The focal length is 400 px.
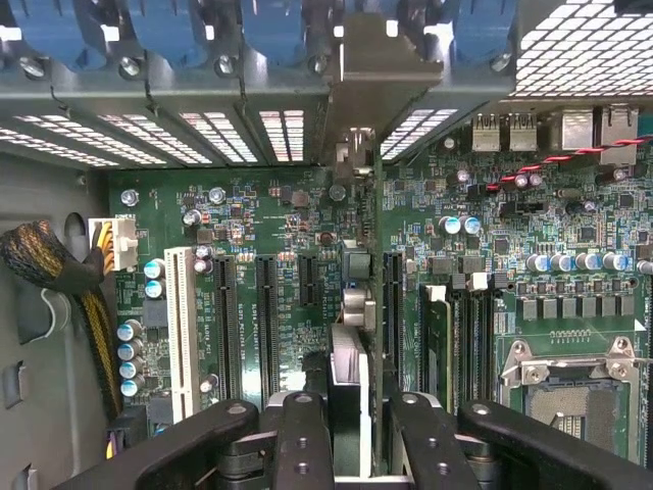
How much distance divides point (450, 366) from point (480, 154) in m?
0.10

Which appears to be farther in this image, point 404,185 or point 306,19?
point 404,185

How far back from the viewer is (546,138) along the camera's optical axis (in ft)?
0.60

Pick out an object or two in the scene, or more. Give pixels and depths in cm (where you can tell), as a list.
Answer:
- gpu (351, 315)
- motherboard (274, 204): 19.8 cm
- empty CPU socket (576, 392): 21.0 cm

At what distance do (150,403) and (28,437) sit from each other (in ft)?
0.19

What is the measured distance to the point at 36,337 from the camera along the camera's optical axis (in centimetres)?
14.9

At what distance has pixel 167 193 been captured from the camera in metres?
0.20

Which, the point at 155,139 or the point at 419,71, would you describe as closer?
the point at 419,71

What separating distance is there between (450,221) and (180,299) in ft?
0.44

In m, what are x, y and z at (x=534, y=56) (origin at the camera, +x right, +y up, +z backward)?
(0.065, 0.060, -0.124)

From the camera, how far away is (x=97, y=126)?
0.11 m

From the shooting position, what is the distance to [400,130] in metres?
0.13

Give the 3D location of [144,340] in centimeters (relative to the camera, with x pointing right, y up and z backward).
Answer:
(-8.9, -4.5, -19.7)

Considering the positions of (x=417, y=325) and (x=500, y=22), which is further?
(x=417, y=325)

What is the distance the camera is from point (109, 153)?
0.15m

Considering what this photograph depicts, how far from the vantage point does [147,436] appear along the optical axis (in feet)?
0.65

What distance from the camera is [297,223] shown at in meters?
0.20

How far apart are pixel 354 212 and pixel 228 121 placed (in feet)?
0.33
